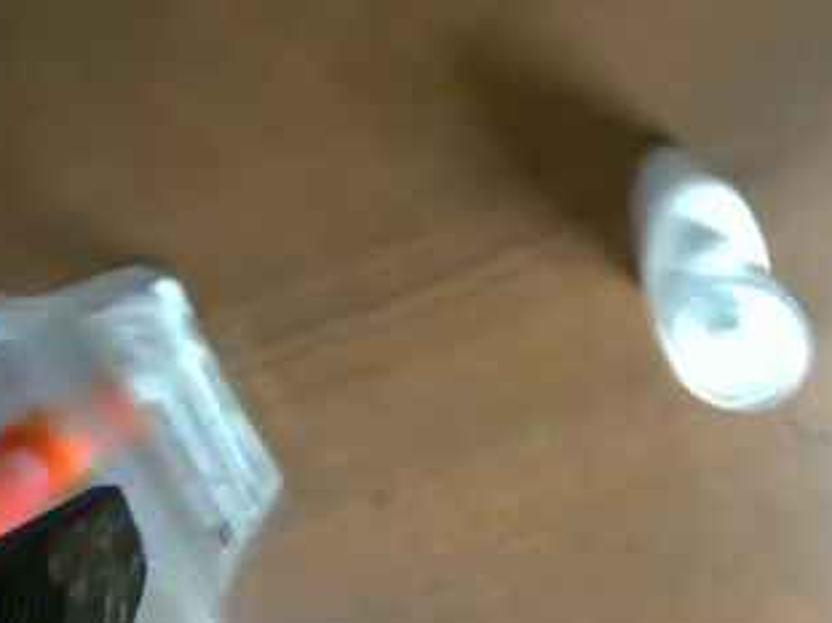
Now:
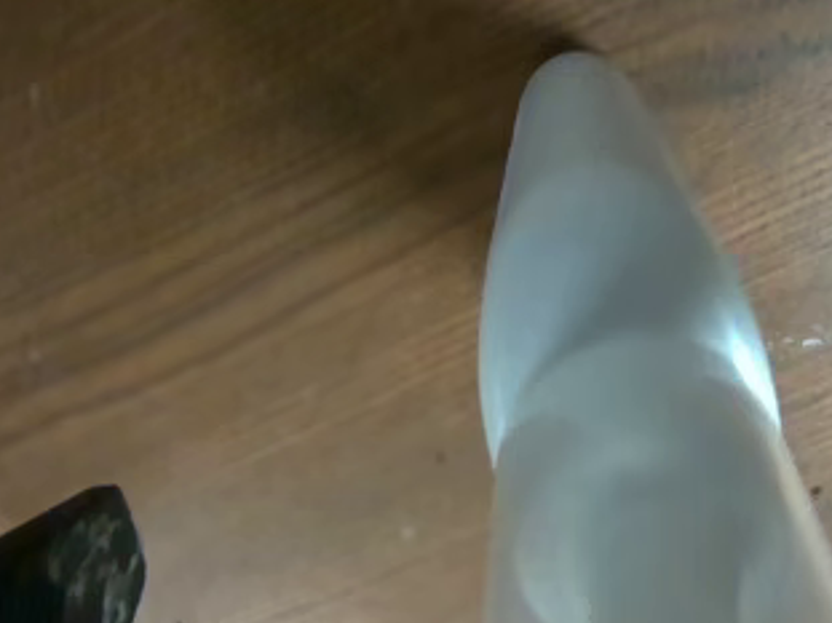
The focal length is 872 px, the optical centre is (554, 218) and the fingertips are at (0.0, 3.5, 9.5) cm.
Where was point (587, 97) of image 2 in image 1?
[675, 167]
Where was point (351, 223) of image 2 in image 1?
[539, 233]
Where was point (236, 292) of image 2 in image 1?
[462, 269]
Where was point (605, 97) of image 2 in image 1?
[690, 171]
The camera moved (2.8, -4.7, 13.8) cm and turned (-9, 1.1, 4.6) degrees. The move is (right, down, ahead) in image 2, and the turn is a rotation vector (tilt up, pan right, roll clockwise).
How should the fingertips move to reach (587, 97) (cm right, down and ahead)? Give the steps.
Same point in image 1: (675, 167)
Lens distortion: small
With the camera's turn undone = (675, 167) rotated by (9, -1.1, -4.6) degrees = (650, 18)
Parallax in y = 18 - 97 = -79 px
Pixels from centre = 18 - 218 = -200 px
Depth = (focal length × move down - pixels from centre × move ahead) / parallax = (872 × (-4.7) - (-200) × 13.8) / (-79) = (-4098.4 - (-2760)) / (-79) = -1338.4 / (-79) = 16.9 cm
Right of the camera = (x - centre x) × depth / focal length = (587 - 554) × 16.9 / 872 = 0.6 cm
Down from the camera = (y - centre y) × depth / focal length = (97 - 218) × 16.9 / 872 = -2.3 cm
From the fingertips = (right, down, depth) - fingertips = (0.6, -2.3, 16.9) - (0.0, 3.5, 9.5) = (0.6, -5.8, 7.4) cm
Between the fingers? no
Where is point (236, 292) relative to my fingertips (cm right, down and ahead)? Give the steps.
Same point in image 1: (462, 269)
Lens distortion: small
With the camera's turn undone = (462, 269) rotated by (9, -1.1, -4.6) degrees = (444, 140)
Parallax in x = 444 - 236 = 208 px
Pixels from centre = 444 - 554 = -110 px
Depth = (focal length × move right - pixels from centre × move ahead) / parallax = (872 × 2.8 - (-110) × 13.8) / 208 = (2441.6 - (-1518)) / 208 = 3959.6 / 208 = 19.0 cm
Right of the camera = (x - centre x) × depth / focal length = (236 - 554) × 19.0 / 872 = -6.9 cm
Down from the camera = (y - centre y) × depth / focal length = (292 - 218) × 19.0 / 872 = 1.6 cm
From the fingertips = (right, down, depth) - fingertips = (-6.9, 1.6, 19.0) - (0.0, 3.5, 9.5) = (-6.9, -1.9, 9.5) cm
Between the fingers? no
